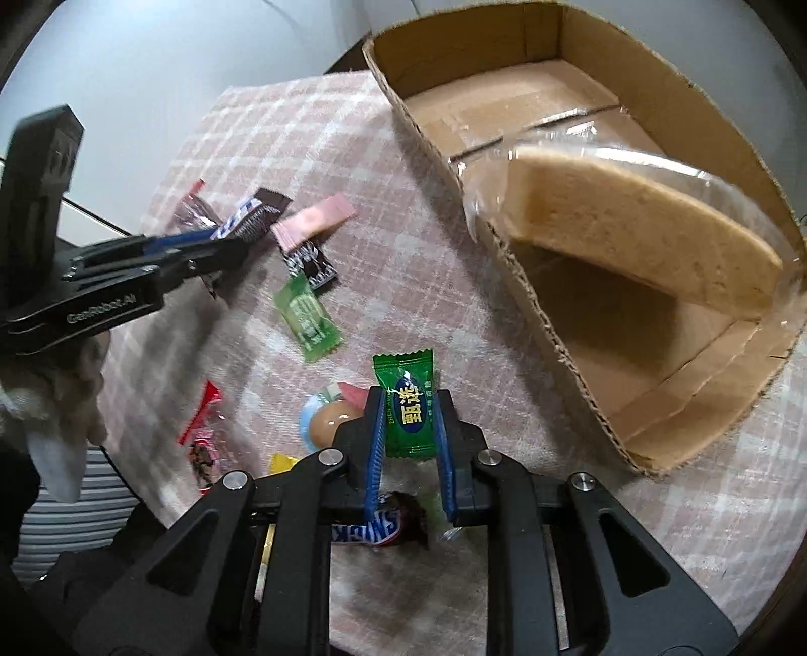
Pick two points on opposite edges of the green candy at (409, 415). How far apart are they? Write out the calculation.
Physical size ≈ 4.4 cm
Opposite edges: (402, 354), (414, 457)
Apparent size = √((414 − 402)² + (457 − 354)²) = 104 px
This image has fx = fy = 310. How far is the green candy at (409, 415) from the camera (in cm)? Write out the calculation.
Distance = focal length × physical size / apparent size = 310 × 4.4 / 104 = 13.1 cm
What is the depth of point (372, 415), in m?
0.103
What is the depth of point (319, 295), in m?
0.168
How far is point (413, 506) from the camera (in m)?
0.112
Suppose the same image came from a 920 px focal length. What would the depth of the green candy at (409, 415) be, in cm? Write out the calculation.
Distance = focal length × physical size / apparent size = 920 × 4.4 / 104 = 38.9 cm
